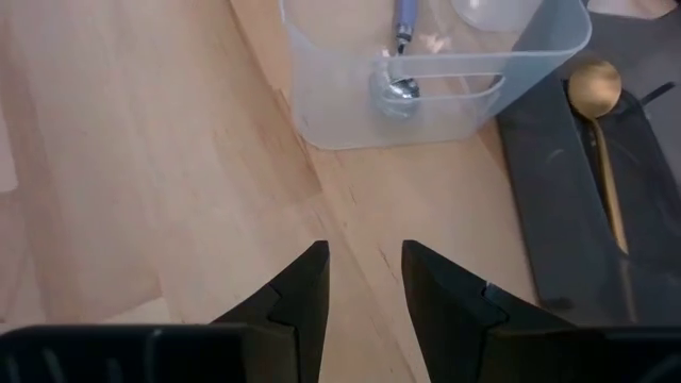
[request] Check whether the gold spoon at x=594, y=85 lies right of the TCP. Yes or no?
[reply] yes
[request] How much should the hand move up or down, in its own frame, to line up with the gold spoon at x=594, y=85, in centimeters? A rough figure will do. Spell it out.
[reply] up: four centimetres
[request] How far must you still advance to be level with the gold spoon at x=594, y=85, in centimeters? A rough figure will do. Spell it out.
[reply] fifteen centimetres
